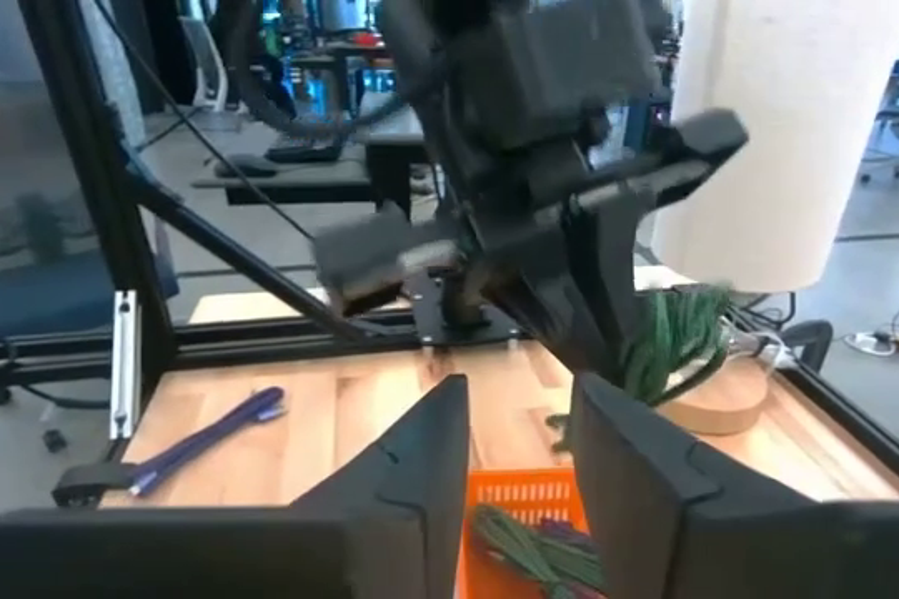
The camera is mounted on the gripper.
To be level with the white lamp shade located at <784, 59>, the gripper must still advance 33 centimetres.
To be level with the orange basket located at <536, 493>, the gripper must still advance 26 centimetres.
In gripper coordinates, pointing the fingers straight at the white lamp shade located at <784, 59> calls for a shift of 21 centimetres right and 8 centimetres up.
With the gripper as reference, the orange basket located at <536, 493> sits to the right.
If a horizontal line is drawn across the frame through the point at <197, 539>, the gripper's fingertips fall above it.
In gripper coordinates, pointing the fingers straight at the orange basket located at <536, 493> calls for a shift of 4 centimetres right and 24 centimetres down.
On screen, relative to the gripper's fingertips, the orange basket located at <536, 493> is lower.
